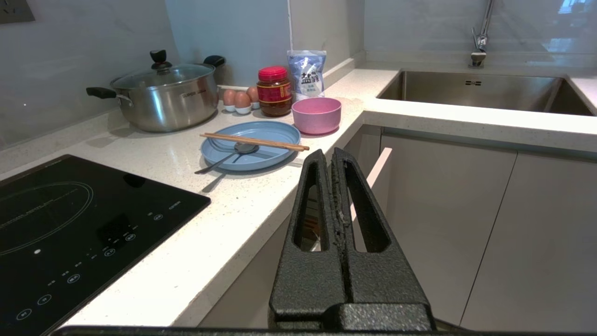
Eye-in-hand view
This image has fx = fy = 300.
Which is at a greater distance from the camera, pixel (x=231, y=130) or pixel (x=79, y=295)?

pixel (x=231, y=130)

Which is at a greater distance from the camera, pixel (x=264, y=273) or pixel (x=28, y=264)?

pixel (x=264, y=273)

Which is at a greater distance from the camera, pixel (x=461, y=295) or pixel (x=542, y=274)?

pixel (x=461, y=295)

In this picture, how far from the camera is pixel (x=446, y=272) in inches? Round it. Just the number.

38

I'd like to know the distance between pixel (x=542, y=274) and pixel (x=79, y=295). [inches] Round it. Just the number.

42

